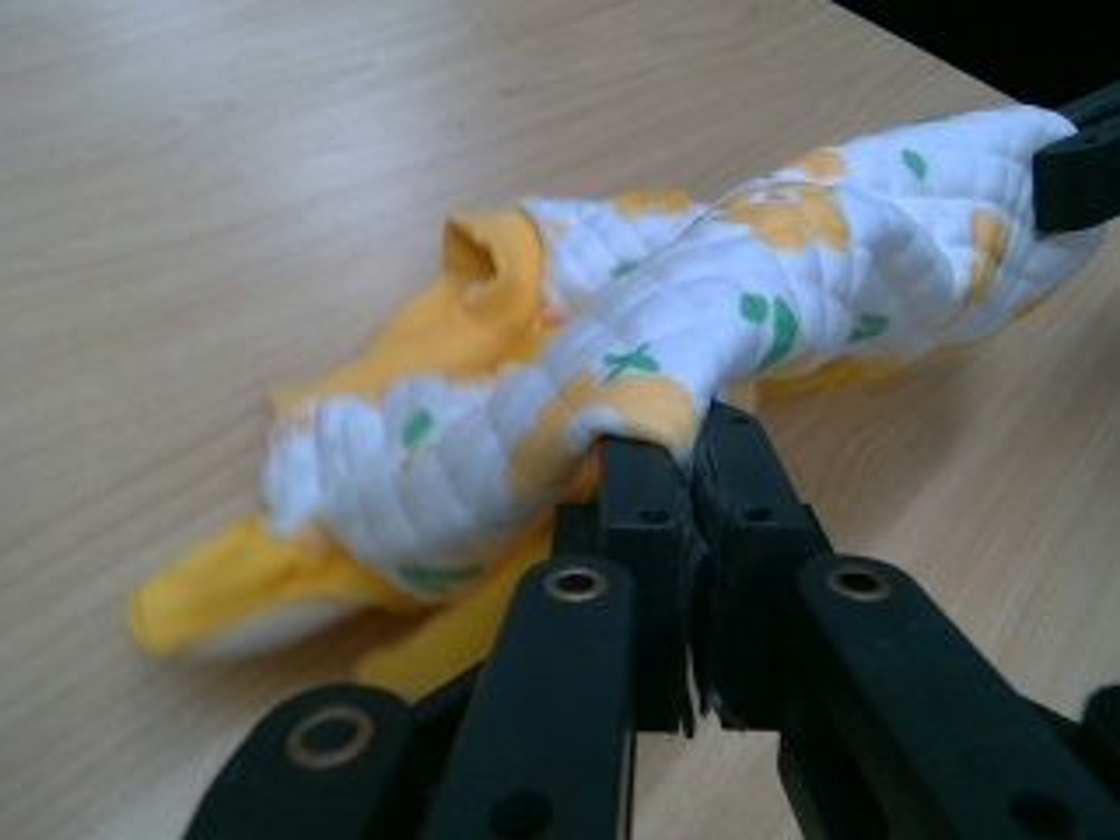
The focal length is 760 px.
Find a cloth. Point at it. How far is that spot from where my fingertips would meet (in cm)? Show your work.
Where the fingertips would meet: at (660, 470), depth ≈ 11.4 cm
Cloth: at (617, 306), depth ≈ 13.3 cm
Ahead = object depth - fingertip depth = 13.3 - 11.4 = 1.9 cm
Right of the fingertips ≈ -0.6 cm
Down from the fingertips ≈ -2.7 cm
Total distance = √(ahead² + right² + down²) = √(1.9² + (-0.6)² + (-2.7)²) = 3.4 cm
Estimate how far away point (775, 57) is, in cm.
43.9
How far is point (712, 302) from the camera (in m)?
0.13
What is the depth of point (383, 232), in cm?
29.1
